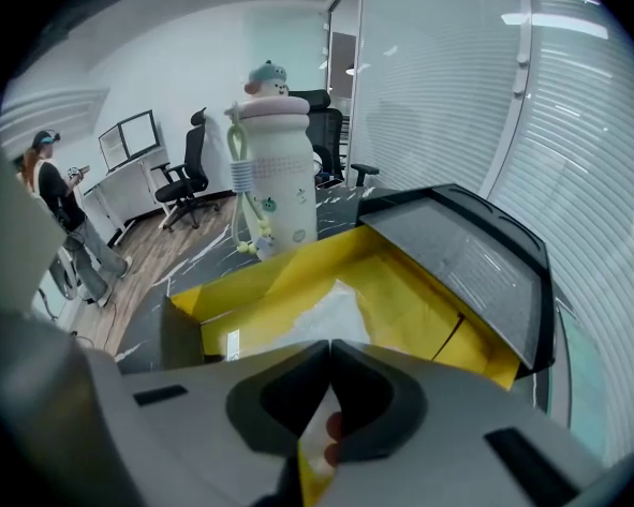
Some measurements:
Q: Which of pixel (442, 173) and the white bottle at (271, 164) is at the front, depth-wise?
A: the white bottle at (271, 164)
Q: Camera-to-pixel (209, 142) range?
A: approx. 160.6 cm
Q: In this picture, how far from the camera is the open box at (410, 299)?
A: approx. 14.8 cm
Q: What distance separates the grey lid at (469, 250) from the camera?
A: approx. 12.8 cm
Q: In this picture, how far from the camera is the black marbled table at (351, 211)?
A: approx. 29.7 cm
